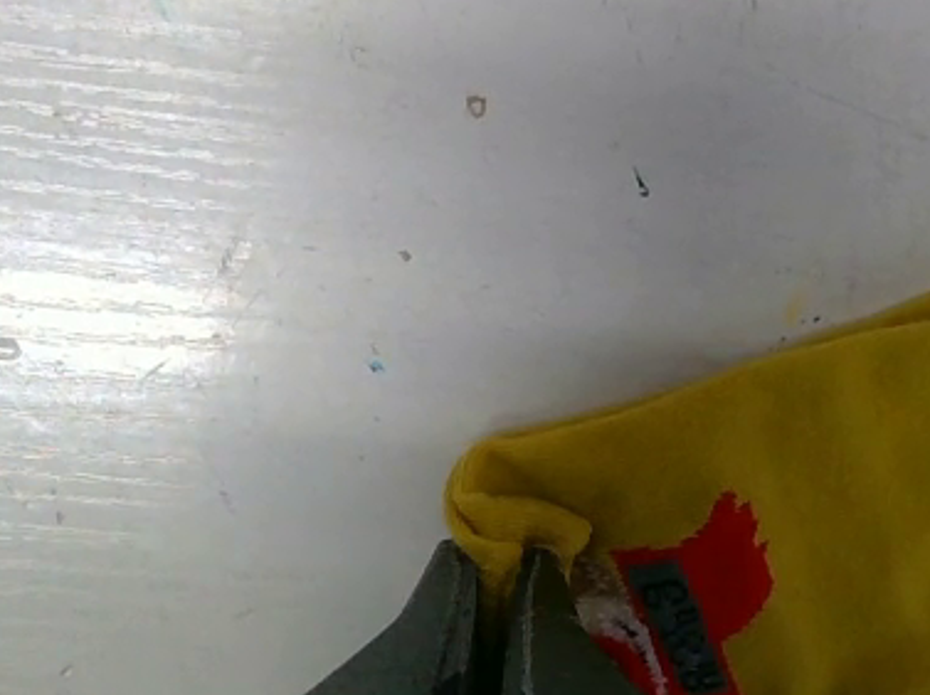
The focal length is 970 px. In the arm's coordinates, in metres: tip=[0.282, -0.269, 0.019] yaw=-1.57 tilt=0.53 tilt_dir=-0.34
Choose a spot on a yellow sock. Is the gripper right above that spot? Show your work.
Yellow sock: at (904, 513)
Going straight down, the gripper lands at: (498, 535)
Error right in the image ≈ 0.067 m
Error up in the image ≈ 0.003 m
Image right, in the arm's axes = (cos(yaw), sin(yaw)) = (cos(-1.57), sin(-1.57)) = (0.001, -1.000)
Image up, in the arm's axes = (-sin(yaw), cos(yaw)) = (1.000, 0.001)
Move = error right × image right + error up × image up = 0.067 × (0.001, -1.000) + 0.003 × (1.000, 0.001) = (0.003, -0.067) m
Target = tip + move = (0.282, -0.269) + (0.003, -0.067) = (0.285, -0.336) m
Distance to move = √(0.003² + (-0.067)²) = 0.067 m
Lined up (within 0.02 m)? 0.067 ≥ 0.02, so no
